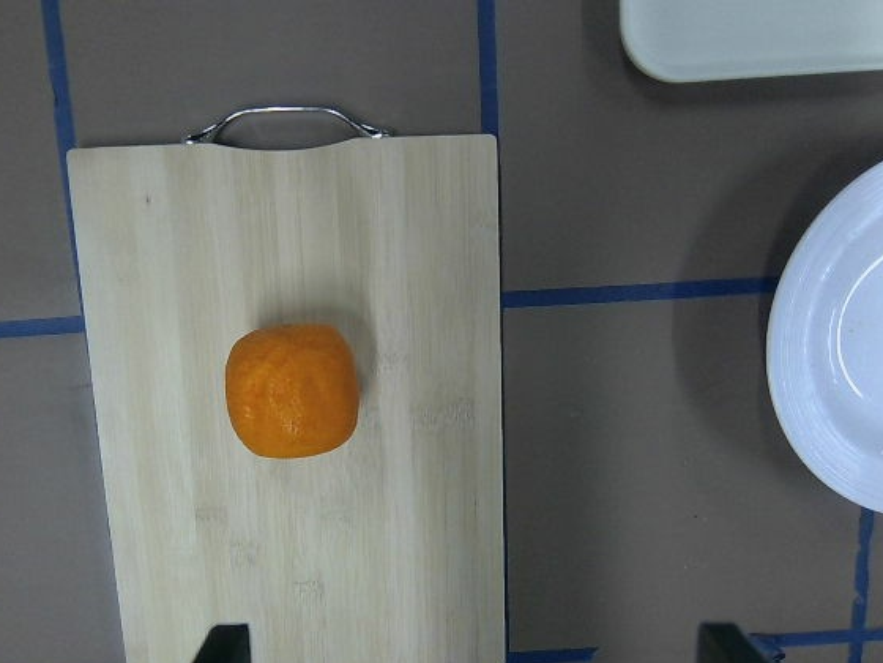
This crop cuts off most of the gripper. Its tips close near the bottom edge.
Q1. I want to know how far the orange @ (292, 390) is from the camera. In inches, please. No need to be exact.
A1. 14

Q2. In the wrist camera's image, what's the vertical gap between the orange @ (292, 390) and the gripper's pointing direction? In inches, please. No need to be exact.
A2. up 1

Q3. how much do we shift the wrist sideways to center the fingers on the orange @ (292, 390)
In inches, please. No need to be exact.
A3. left 3

